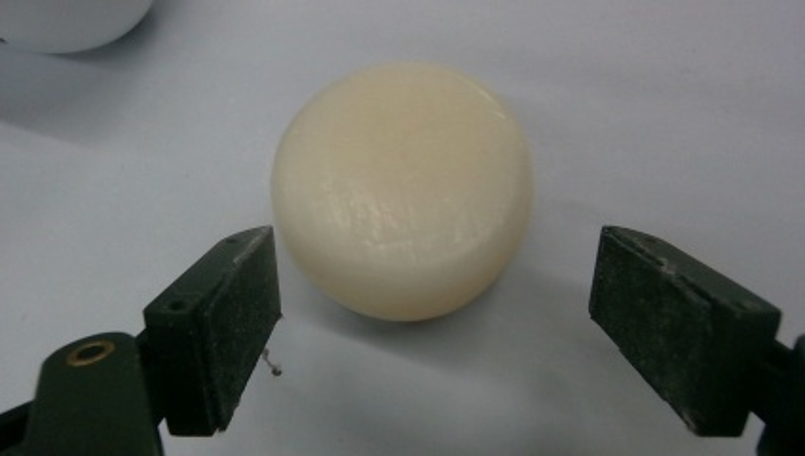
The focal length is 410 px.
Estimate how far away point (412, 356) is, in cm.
11.3
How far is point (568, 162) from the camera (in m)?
0.12
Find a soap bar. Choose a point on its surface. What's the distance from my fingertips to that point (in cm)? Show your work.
Where the fingertips would meet: at (434, 251), depth: about 11.2 cm
Soap bar: at (401, 171), depth: about 9.1 cm
Ahead = object depth - fingertip depth = 9.1 - 11.2 = -2.1 cm
Right of the fingertips: about -0.9 cm
Down from the fingertips: about -1.9 cm
Distance = sqrt(ahead^2 + right^2 + down^2) = sqrt((-2.1)^2 + (-0.9)^2 + (-1.9)^2) = 3.0 cm
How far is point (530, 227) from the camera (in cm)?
12.0
